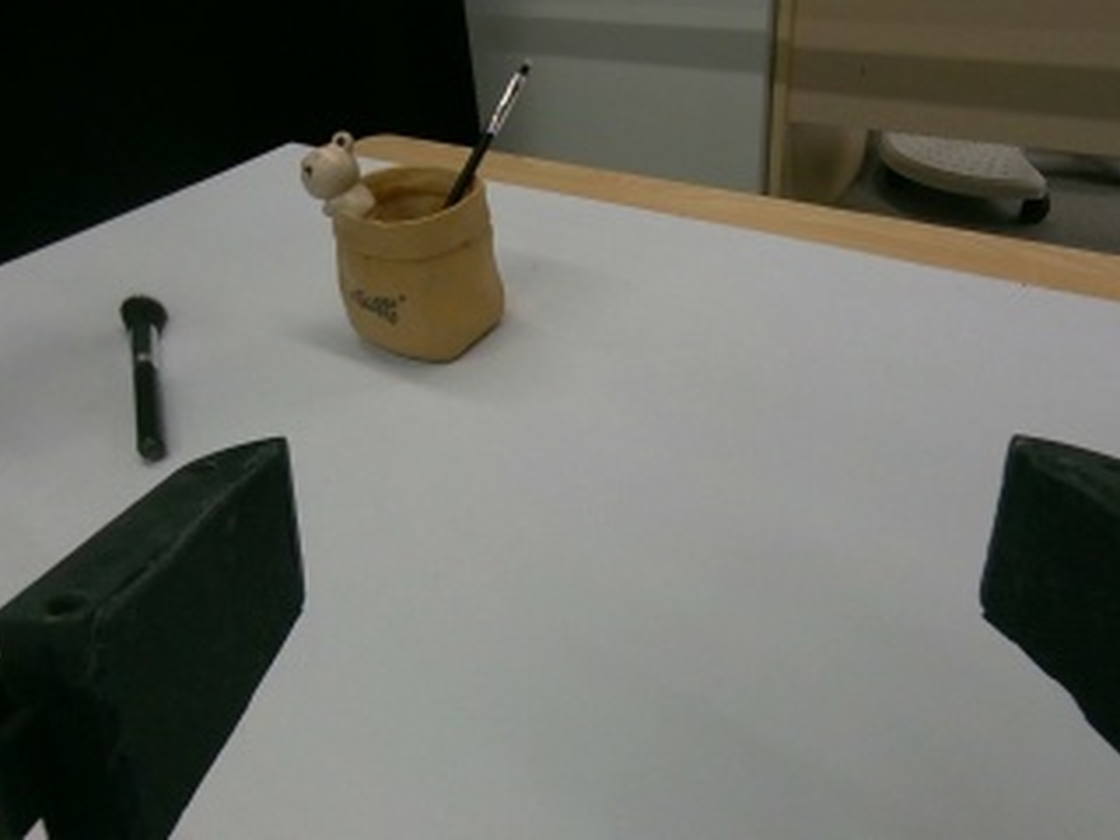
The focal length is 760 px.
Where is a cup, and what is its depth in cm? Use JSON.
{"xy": [418, 260], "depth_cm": 35.1}
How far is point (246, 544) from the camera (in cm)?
7.8
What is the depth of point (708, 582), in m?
0.262
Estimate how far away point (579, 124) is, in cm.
165.8
